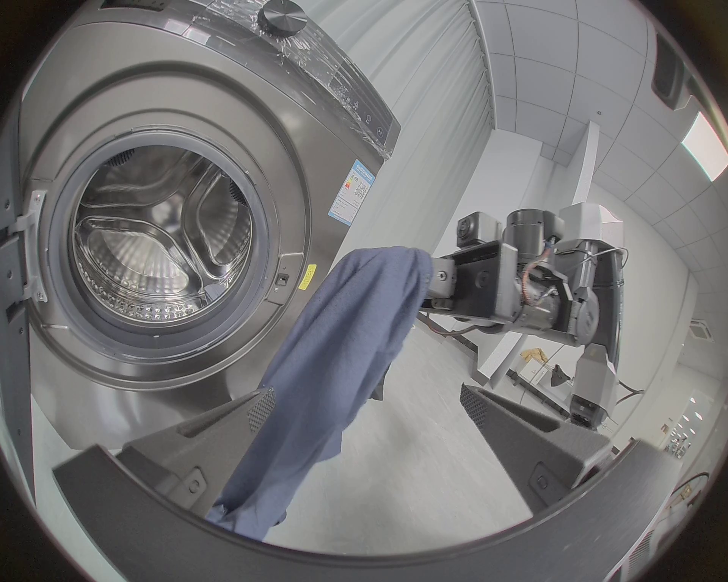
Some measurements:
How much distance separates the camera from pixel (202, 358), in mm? approx. 283 mm
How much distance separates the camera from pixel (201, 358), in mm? approx. 281 mm
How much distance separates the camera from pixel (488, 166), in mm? approx. 2073 mm
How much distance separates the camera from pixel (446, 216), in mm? approx. 2148 mm
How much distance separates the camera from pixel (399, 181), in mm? approx. 1263 mm
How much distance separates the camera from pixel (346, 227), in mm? approx. 385 mm
